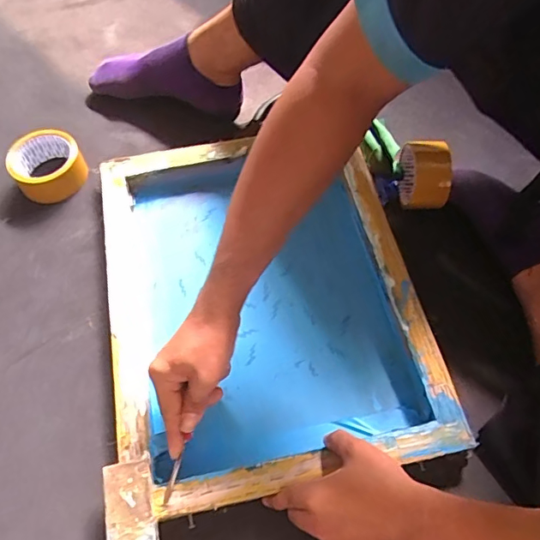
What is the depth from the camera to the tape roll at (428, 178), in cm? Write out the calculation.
Edge pixels: (426, 140), (426, 209)
Real span across the line of sight ~ 9.2 cm
Apparent span = 209 - 140 = 69 px
Focal length ~ 480 px
Depth = focal length * real span / apparent span = 480 * 9.2 / 69 = 64.0 cm
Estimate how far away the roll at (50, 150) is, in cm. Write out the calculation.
Edge pixels: (5, 166), (88, 166)
Real span across the line of sight ~ 11.6 cm
Apparent span = 88 - 5 = 83 px
Depth = focal length * real span / apparent span = 480 * 11.6 / 83 = 67.1 cm
